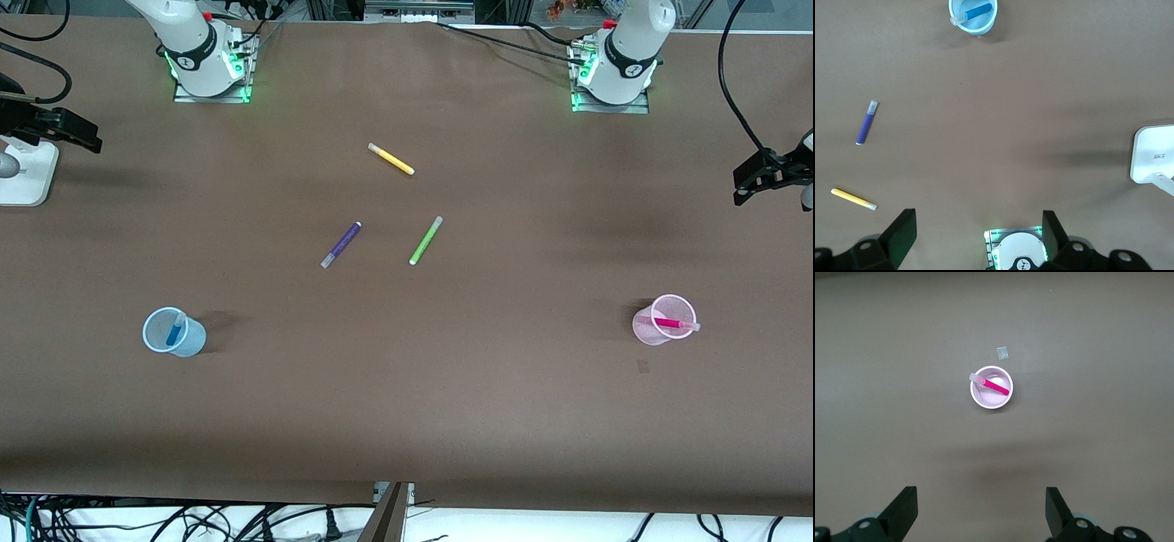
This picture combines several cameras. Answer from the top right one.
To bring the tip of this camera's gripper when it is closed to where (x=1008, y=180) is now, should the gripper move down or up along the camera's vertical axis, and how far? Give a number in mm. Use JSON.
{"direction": "down", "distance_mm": 71}

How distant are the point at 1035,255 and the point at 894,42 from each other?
677mm

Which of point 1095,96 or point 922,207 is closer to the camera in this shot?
point 1095,96

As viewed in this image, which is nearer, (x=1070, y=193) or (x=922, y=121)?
(x=922, y=121)

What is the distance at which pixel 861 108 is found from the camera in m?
0.56

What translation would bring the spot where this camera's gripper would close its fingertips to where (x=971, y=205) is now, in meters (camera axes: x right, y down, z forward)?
(-0.065, 0.152, 0.496)

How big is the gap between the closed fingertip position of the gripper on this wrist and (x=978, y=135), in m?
0.43

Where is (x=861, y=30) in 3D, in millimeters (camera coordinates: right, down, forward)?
(-314, -243, 501)

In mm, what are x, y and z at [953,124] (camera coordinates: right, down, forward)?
(-112, -30, 577)

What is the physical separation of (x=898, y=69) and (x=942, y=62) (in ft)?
0.37

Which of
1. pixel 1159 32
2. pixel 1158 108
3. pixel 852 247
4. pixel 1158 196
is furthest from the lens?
pixel 1158 196

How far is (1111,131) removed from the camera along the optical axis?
58.5 centimetres

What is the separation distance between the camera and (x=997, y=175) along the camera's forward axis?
2.056 feet

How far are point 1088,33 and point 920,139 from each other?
49.9cm

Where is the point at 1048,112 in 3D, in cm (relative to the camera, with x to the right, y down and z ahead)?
(13.6, -6.0, 56.7)

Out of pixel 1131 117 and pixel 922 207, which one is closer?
pixel 1131 117

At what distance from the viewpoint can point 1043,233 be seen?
0.473ft

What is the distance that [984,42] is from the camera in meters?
0.51

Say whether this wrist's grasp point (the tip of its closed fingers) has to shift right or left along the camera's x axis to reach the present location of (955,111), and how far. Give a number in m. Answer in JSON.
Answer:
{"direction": "left", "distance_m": 0.094}

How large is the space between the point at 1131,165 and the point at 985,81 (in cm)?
47.5

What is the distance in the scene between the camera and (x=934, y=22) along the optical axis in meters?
0.50

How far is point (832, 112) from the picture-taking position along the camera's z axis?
0.56 meters

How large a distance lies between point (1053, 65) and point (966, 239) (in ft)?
1.94

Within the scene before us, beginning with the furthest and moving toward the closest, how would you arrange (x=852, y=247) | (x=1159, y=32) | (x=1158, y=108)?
(x=1158, y=108)
(x=1159, y=32)
(x=852, y=247)

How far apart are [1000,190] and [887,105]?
0.39 meters

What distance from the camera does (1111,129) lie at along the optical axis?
584 millimetres

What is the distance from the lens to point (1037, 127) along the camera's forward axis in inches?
22.82
